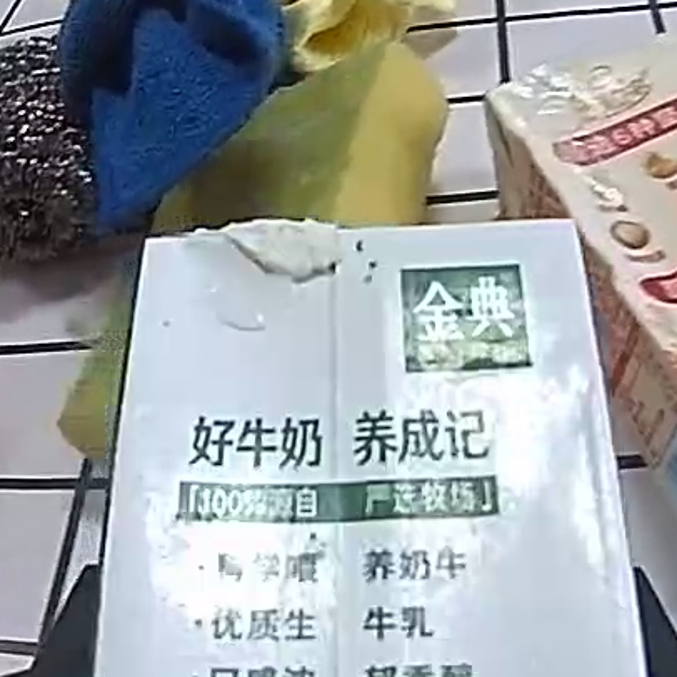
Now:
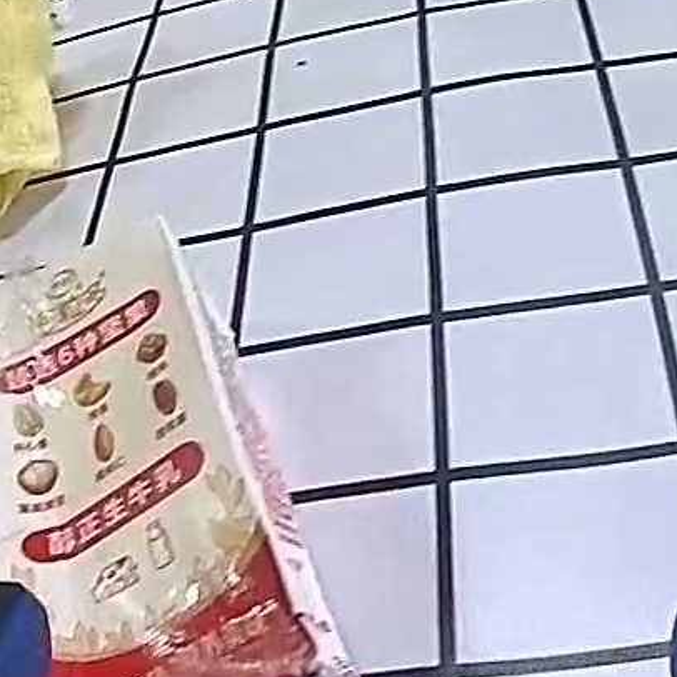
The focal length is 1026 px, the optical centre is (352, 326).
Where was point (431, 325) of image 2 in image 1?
out of view
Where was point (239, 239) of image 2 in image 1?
hidden
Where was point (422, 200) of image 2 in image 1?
out of view
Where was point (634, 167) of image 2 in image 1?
out of view
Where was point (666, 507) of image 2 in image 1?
out of view
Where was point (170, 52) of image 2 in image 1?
out of view
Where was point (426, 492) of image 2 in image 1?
out of view
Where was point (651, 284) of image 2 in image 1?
out of view
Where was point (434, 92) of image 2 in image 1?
out of view
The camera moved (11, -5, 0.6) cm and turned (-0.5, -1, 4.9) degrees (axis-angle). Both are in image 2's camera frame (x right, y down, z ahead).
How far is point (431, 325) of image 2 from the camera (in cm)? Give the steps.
Same point in image 1: out of view, so can't triangulate
Estimated depth ≈ 21.5 cm
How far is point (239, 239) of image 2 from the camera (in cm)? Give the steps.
Same point in image 1: hidden, so can't triangulate
Estimated depth ≈ 24.9 cm
